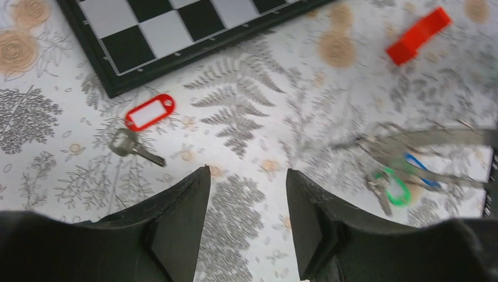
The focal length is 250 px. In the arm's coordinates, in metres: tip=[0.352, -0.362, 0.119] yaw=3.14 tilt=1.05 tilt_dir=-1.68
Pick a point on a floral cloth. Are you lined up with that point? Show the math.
Floral cloth: pixel (293, 90)
Spot straight below the gripper: (229, 179)
Gap right in the image ≈ 0.066 m
Gap up in the image ≈ 0.093 m
Image right, in the arm's axes = (cos(yaw), sin(yaw)) = (cos(3.14), sin(3.14)) = (-1.000, 0.002)
Image up, in the arm's axes = (-sin(yaw), cos(yaw)) = (-0.002, -1.000)
Move = gap right × image right + gap up × image up = 0.066 × (-1.000, 0.002) + 0.093 × (-0.002, -1.000) = (-0.066, -0.093) m
Goal = tip + move = (0.352, -0.362) + (-0.066, -0.093) = (0.286, -0.455) m
Length of the move = √((-0.066)² + (-0.093)²) = 0.114 m
Lined up (within 0.02 m)? 0.114 ≥ 0.02, so no
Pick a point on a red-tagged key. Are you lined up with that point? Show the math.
Red-tagged key: pixel (156, 108)
Spot straight below the gripper: (229, 179)
Gap right in the image ≈ -0.070 m
Gap up in the image ≈ 0.065 m
Image right, in the arm's axes = (cos(yaw), sin(yaw)) = (cos(3.14), sin(3.14)) = (-1.000, 0.002)
Image up, in the arm's axes = (-sin(yaw), cos(yaw)) = (-0.002, -1.000)
Move = gap right × image right + gap up × image up = -0.070 × (-1.000, 0.002) + 0.065 × (-0.002, -1.000) = (0.070, -0.065) m
Goal = tip + move = (0.352, -0.362) + (0.070, -0.065) = (0.422, -0.427) m
Length of the move = √(0.070² + (-0.065)²) = 0.096 m
Lined up (within 0.02 m)? 0.096 ≥ 0.02, so no
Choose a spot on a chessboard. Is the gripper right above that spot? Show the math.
Chessboard: pixel (142, 36)
Spot straight below the gripper: (229, 179)
Gap right in the image ≈ -0.082 m
Gap up in the image ≈ 0.124 m
Image right, in the arm's axes = (cos(yaw), sin(yaw)) = (cos(3.14), sin(3.14)) = (-1.000, 0.002)
Image up, in the arm's axes = (-sin(yaw), cos(yaw)) = (-0.002, -1.000)
Move = gap right × image right + gap up × image up = -0.082 × (-1.000, 0.002) + 0.124 × (-0.002, -1.000) = (0.082, -0.124) m
Goal = tip + move = (0.352, -0.362) + (0.082, -0.124) = (0.434, -0.486) m
Length of the move = √(0.082² + (-0.124)²) = 0.149 m
Lined up (within 0.02 m)? 0.149 ≥ 0.02, so no
